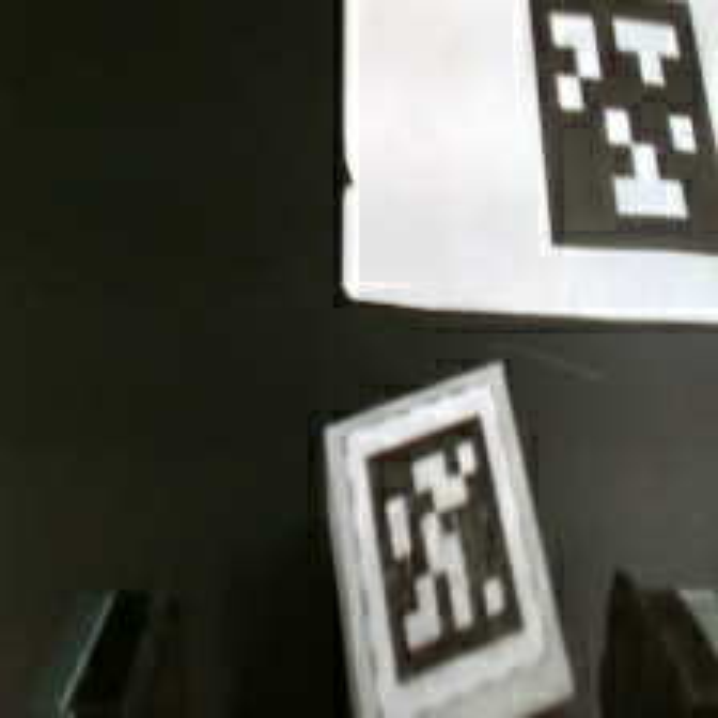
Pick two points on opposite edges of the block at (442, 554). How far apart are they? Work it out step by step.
Physical size ~ 3.1 cm
Edge pixels: (339, 577), (537, 534)
Size in pixels = sqrt((537 - 339)**2 + (577 - 534)**2) = 203 px
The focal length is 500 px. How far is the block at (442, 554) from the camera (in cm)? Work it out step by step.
Depth = focal length * physical size / size in pixels = 500 * 3.1 / 203 = 7.6 cm
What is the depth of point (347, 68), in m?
0.135
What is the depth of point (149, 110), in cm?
12.9
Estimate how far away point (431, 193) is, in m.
0.128
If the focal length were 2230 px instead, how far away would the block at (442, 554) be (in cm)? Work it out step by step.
Depth = focal length * physical size / size in pixels = 2230 * 3.1 / 203 = 34.1 cm
